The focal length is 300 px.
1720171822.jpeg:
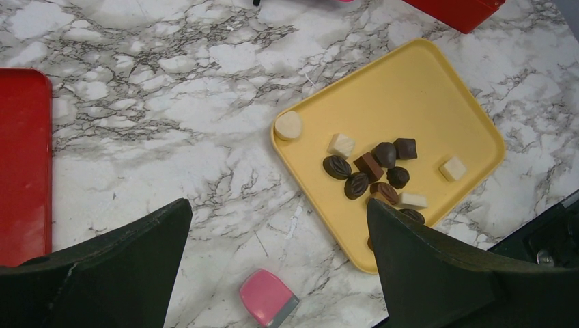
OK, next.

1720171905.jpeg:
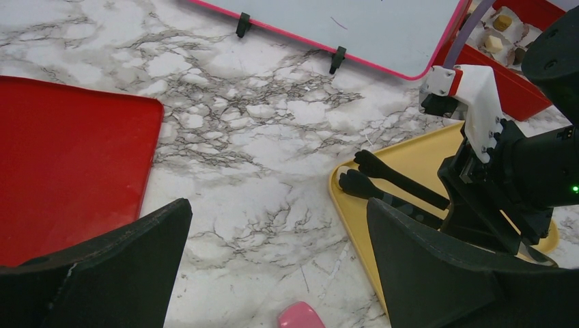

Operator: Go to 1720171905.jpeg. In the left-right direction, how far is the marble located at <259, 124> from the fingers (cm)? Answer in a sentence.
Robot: The side offset from the fingertips to the marble located at <259, 124> works out to 3.5 cm left.
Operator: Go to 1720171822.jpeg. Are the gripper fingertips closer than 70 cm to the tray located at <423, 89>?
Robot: yes
